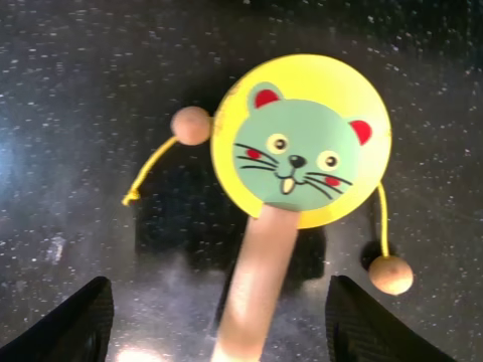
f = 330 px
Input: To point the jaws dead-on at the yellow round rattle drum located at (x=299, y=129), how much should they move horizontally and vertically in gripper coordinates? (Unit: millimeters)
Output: right 28 millimeters, up 44 millimeters
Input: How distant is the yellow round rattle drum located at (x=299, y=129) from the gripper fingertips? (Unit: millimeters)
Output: 54 millimeters
